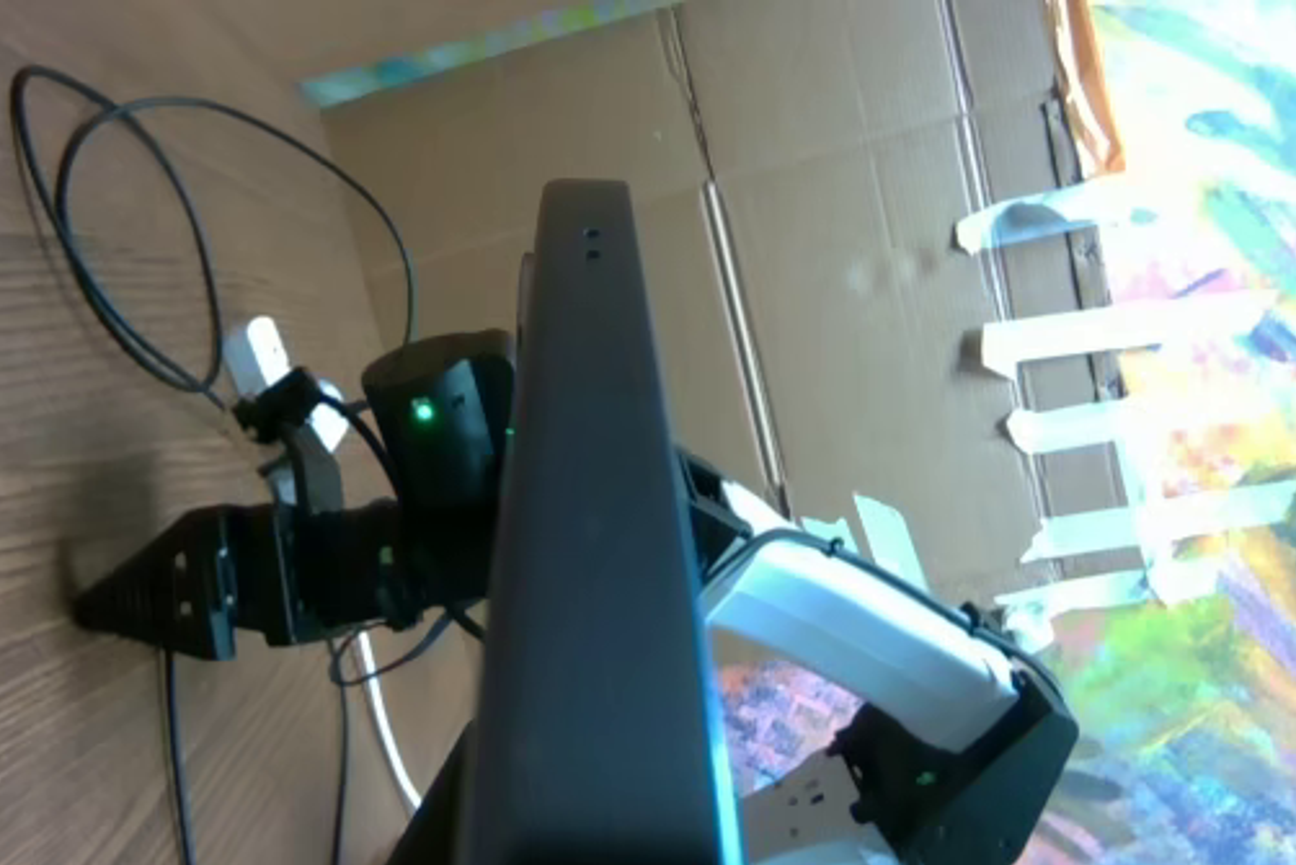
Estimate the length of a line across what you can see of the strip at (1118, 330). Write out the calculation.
True span ≈ 32.9 cm
Edges: (983, 353), (1271, 305)
Span in the image = sqrt((1271 - 983)^2 + (353 - 305)^2) = 292 px
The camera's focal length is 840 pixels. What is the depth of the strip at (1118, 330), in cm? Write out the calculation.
Depth = focal length * true span / span in the image = 840 * 32.9 / 292 = 94.6 cm
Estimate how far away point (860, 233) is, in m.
0.996
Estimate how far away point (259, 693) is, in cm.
52.9
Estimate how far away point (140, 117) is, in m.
0.566
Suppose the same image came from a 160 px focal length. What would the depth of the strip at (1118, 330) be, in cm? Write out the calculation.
Depth = focal length * true span / span in the image = 160 * 32.9 / 292 = 18.0 cm
